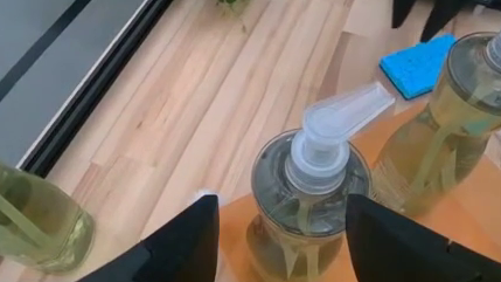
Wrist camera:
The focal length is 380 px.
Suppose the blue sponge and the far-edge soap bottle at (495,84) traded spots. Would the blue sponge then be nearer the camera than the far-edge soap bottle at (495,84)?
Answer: yes
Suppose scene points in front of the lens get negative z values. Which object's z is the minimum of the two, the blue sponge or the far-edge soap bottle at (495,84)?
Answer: the blue sponge
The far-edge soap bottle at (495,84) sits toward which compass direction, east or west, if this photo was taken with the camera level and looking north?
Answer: east
